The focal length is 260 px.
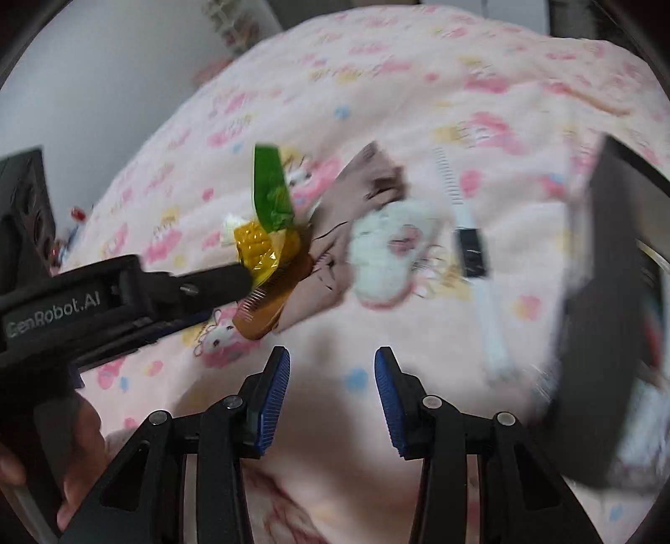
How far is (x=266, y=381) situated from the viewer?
91mm

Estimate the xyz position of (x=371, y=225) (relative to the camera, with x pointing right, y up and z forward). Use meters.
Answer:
(0.032, 0.048, 0.201)

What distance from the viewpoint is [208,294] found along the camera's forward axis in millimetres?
100

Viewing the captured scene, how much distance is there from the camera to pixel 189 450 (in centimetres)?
6.3

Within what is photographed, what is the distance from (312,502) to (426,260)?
0.638 ft

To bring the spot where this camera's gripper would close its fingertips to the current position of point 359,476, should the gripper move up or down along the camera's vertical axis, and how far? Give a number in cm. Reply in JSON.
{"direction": "down", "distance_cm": 8.4}

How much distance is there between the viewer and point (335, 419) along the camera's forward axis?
153 millimetres

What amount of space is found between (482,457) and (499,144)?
0.28m

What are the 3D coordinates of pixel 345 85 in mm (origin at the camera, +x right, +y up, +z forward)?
(17, 261, 262)

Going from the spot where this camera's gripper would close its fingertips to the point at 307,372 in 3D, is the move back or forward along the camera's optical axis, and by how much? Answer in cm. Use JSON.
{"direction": "forward", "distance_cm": 4.6}

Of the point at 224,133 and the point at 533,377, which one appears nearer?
the point at 533,377

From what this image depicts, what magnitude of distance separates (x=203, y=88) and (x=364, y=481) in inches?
42.13

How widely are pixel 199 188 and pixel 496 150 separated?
0.37 metres

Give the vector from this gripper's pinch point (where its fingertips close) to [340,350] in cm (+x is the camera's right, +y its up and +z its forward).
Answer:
(0.5, -0.8, 4.6)

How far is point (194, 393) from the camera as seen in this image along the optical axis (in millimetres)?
188

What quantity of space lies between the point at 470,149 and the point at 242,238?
0.24 metres

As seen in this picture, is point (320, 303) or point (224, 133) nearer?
point (320, 303)

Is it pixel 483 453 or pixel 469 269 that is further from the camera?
pixel 469 269

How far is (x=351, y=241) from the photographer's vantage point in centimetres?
20.6

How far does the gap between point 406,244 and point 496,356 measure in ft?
0.34

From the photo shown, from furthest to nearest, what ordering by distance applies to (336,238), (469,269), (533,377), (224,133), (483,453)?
1. (224,133)
2. (336,238)
3. (469,269)
4. (533,377)
5. (483,453)

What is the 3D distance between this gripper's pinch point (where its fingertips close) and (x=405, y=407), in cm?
5.7

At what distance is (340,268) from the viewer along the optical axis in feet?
0.67

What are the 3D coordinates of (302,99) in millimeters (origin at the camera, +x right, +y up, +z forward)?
(-42, 261, 291)

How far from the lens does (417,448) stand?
0.07 m

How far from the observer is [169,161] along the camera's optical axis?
15.81 inches

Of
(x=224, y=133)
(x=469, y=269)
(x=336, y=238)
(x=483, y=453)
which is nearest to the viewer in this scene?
(x=483, y=453)
